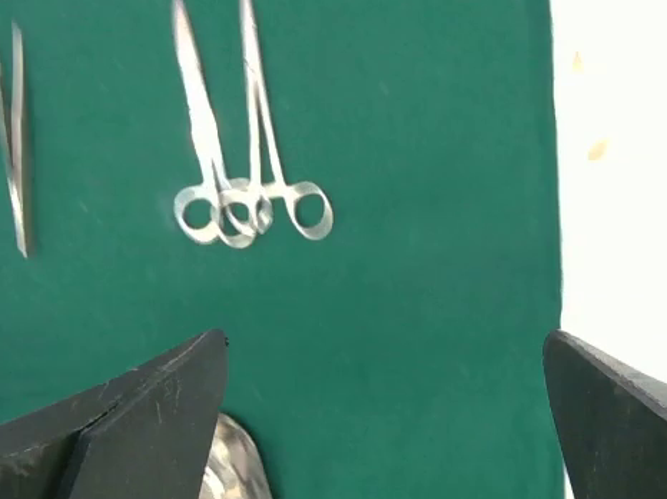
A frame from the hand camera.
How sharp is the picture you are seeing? Somewhat soft and slightly blurry.
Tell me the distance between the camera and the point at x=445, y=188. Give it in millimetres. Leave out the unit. 319
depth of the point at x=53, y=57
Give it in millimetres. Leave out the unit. 345
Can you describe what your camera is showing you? I see metal surgical-style instruments, including scissor-handled tools and what look like tweezers, lying on a green surface, with a shiny metal object partly hidden behind one of my dark gripper fingers.
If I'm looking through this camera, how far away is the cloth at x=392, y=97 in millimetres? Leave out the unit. 317
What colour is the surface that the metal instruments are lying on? The surface under the instruments is green.
